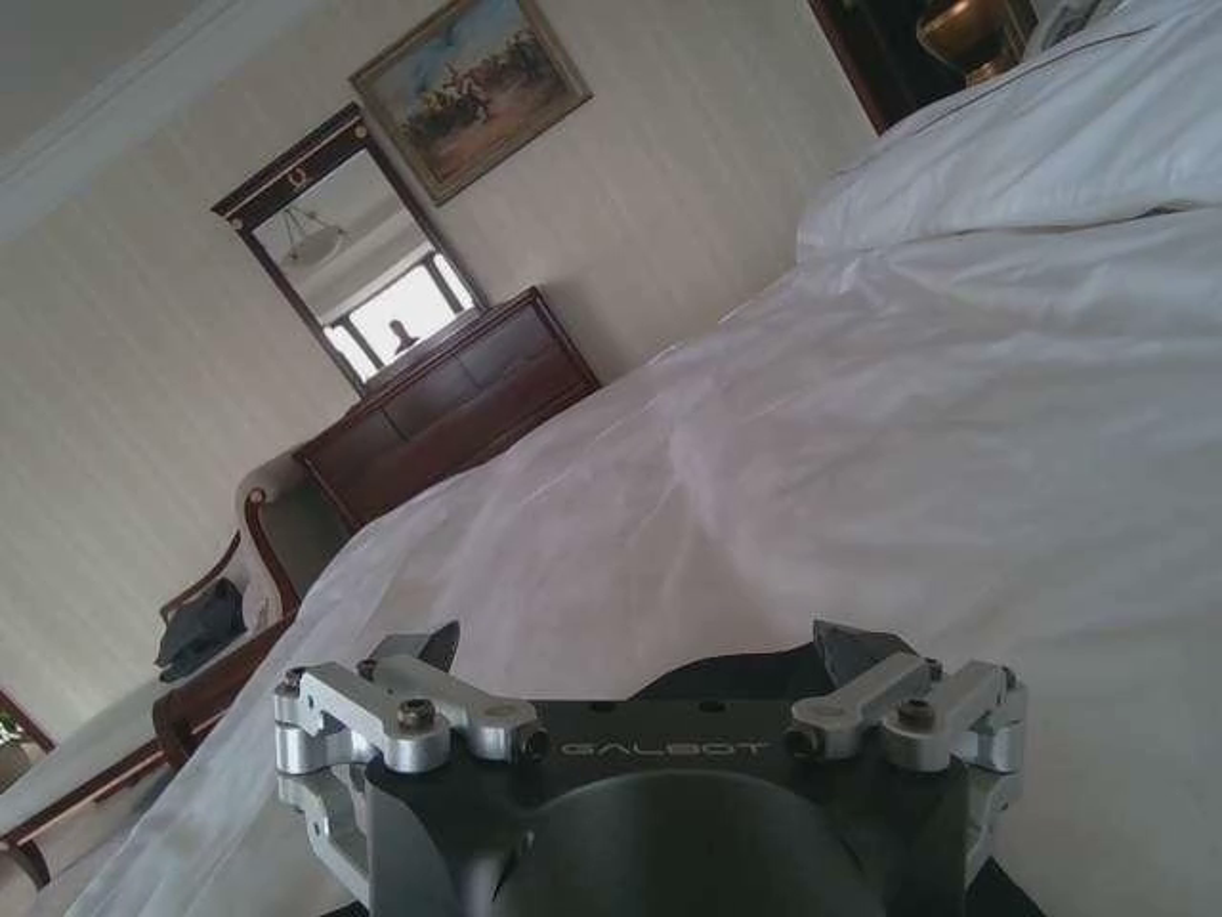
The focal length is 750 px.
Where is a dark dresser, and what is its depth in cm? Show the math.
Position in the image: (506, 371)
Endpoints: (324, 492), (565, 333)
Apparent size = sqrt((565 - 324)^2 + (492 - 333)^2) = 289 px
True size: about 113.8 cm
Depth = focal length * true size / apparent size = 750 * 113.8 / 289 = 295.3 cm
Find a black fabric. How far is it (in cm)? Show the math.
Position in the image: (205, 625)
Endpoints: (156, 663), (241, 598)
Apparent size = sqrt((241 - 156)^2 + (663 - 598)^2) = 107 px
True size: about 42.8 cm
Depth = focal length * true size / apparent size = 750 * 42.8 / 107 = 300.0 cm
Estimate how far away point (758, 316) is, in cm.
119.6
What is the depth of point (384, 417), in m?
2.90
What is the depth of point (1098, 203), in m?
0.62
